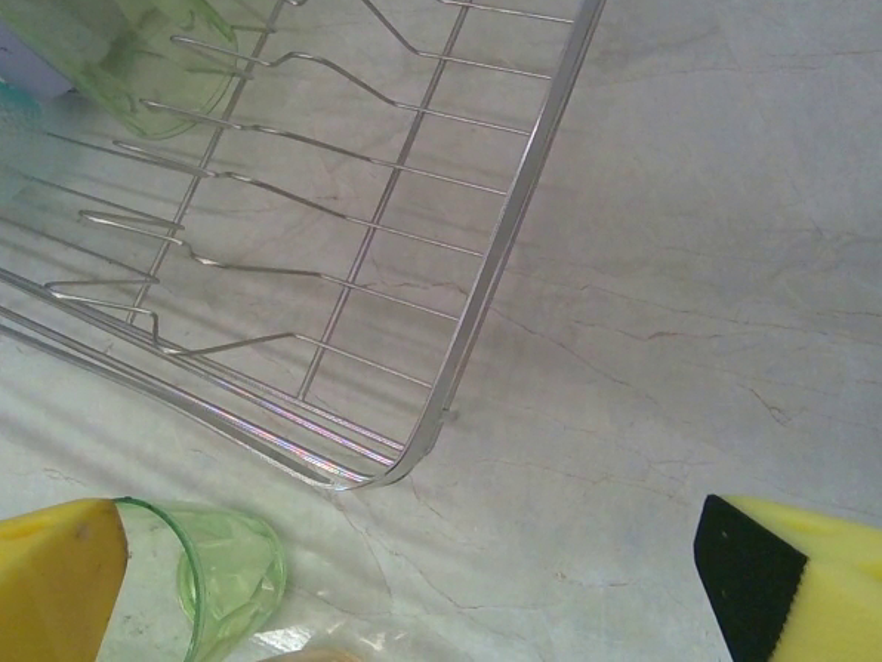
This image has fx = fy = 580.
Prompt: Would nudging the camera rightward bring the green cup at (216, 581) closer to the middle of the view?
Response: No.

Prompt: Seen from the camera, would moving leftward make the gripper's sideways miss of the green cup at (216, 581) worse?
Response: No.

